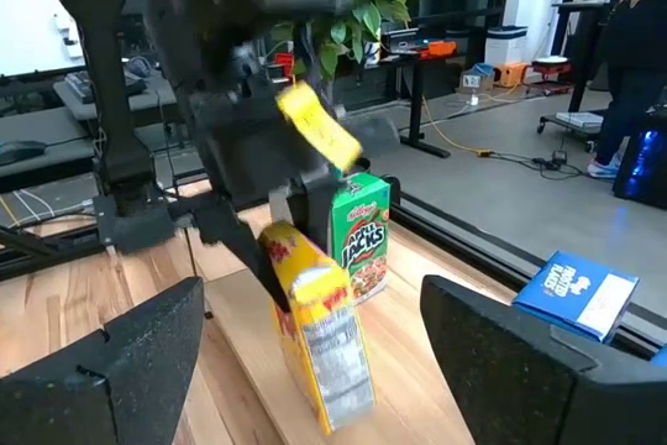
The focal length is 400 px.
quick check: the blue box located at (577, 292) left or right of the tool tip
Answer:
Compared with the jaws, the blue box located at (577, 292) is off to the right.
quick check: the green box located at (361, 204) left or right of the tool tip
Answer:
Compared with the jaws, the green box located at (361, 204) is off to the right.
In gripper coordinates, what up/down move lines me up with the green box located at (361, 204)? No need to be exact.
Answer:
The up/down offset of the green box located at (361, 204) from the tool axis, in gripper coordinates, is 0.06 meters down.
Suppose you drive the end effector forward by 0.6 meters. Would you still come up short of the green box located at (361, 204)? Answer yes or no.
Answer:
No.
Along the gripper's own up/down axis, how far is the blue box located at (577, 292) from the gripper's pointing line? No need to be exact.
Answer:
In the gripper frame, the vertical correction needed to align with the blue box located at (577, 292) is 0.06 meters down.
